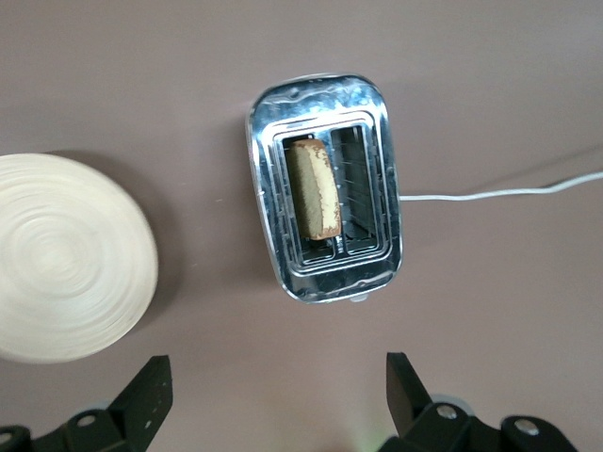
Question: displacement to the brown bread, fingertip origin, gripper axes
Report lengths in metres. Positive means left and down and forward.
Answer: (-0.026, -0.074, +0.223)

